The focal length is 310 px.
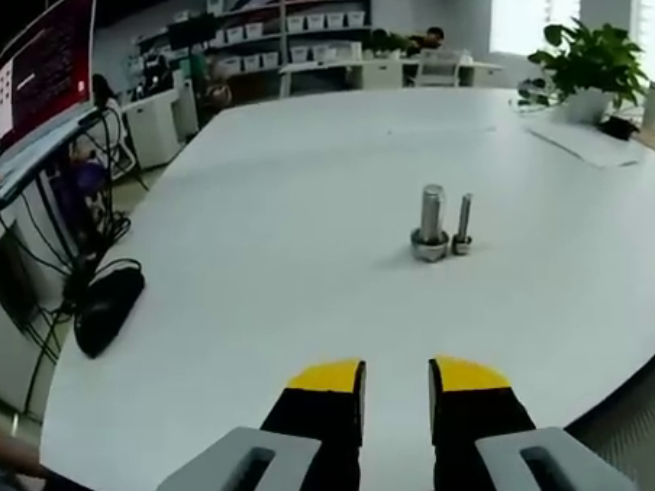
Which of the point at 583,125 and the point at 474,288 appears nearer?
the point at 474,288

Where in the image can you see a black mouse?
(106,306)

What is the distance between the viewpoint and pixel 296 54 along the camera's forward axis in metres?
4.364

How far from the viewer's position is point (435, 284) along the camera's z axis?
251 mm

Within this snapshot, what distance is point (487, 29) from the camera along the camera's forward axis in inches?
127.94

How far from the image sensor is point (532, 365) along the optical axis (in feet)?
0.557

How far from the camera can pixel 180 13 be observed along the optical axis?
375.9 centimetres

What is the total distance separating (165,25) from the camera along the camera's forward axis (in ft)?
12.492

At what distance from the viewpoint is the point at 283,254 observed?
31.4 cm

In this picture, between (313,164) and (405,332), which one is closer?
(405,332)

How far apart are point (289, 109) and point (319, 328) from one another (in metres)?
0.810

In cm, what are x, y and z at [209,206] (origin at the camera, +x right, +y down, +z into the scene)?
(-17.4, -5.4, 42.4)

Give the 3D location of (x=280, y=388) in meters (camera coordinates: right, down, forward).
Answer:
(-0.036, 0.098, 0.195)

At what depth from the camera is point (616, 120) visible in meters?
0.552

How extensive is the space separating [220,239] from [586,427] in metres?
0.392

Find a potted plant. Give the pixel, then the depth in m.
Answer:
(586,68), 0.551 m

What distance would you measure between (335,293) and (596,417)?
0.763 feet

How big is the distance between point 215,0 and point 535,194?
19.038 feet

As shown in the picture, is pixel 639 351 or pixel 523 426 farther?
pixel 639 351

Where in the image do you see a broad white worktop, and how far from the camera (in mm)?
[273,235], 343 mm
